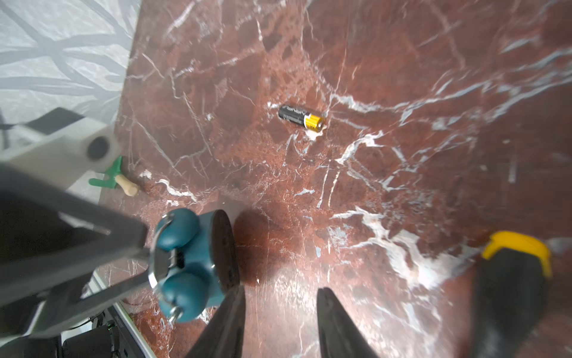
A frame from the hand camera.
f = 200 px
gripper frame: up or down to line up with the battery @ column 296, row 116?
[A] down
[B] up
B

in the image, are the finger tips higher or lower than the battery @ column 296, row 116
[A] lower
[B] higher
A

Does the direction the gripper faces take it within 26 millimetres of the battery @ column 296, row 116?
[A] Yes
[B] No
B

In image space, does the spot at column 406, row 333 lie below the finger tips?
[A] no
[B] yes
B

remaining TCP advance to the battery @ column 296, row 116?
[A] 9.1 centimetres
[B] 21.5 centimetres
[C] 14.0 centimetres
C

